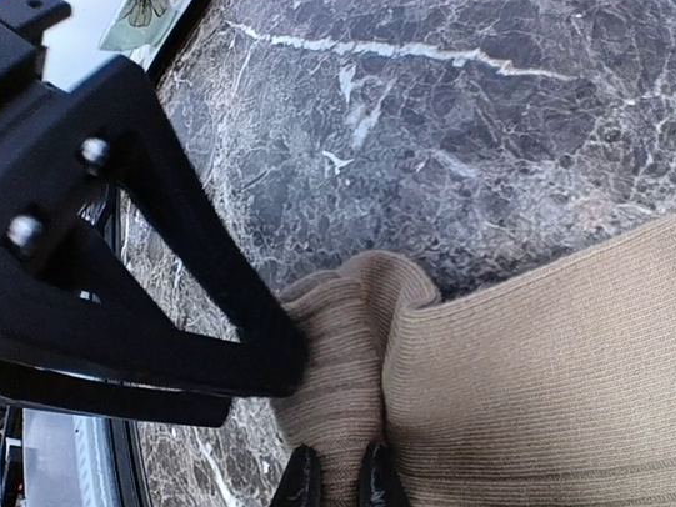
The distance from the camera to the surface at (x=451, y=134) is 11.4 cm.
From where the picture was taken, the surface at (x=526, y=34) is about 10.3 cm away.
Out of the surface at (x=577, y=147) and the surface at (x=181, y=502), the one further from the camera is the surface at (x=181, y=502).
